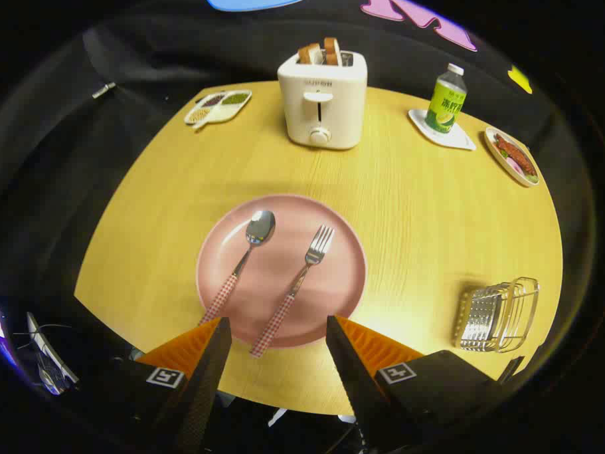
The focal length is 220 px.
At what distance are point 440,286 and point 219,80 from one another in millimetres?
935

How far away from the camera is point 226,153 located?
374 millimetres

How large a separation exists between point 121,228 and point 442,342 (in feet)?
1.909

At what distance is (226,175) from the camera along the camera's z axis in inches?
13.66

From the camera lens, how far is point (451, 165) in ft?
1.077

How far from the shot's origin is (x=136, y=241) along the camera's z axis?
0.988 feet

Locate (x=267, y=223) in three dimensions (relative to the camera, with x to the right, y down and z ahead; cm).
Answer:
(-4.5, -0.5, 28.0)

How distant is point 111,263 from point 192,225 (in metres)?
0.201

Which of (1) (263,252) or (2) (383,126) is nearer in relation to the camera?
(1) (263,252)

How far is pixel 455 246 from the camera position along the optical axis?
0.857 feet

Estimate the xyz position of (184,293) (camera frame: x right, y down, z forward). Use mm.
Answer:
(-162, 106, 258)

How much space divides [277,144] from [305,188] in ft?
0.421

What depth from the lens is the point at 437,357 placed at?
0.066 meters

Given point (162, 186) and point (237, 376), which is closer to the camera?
point (237, 376)

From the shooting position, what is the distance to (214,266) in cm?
26.1

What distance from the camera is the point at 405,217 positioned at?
288mm

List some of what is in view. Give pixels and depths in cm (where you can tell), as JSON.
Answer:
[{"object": "green bottle", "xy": [446, 100]}, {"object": "small food plate", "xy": [513, 157]}, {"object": "wire cutlery holder", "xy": [498, 315]}, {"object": "fork", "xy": [300, 280], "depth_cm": 25.0}, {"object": "white toaster", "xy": [322, 100], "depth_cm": 23.8}, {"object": "pink plate", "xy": [340, 280], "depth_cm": 24.9}]

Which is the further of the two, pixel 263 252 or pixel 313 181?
pixel 313 181
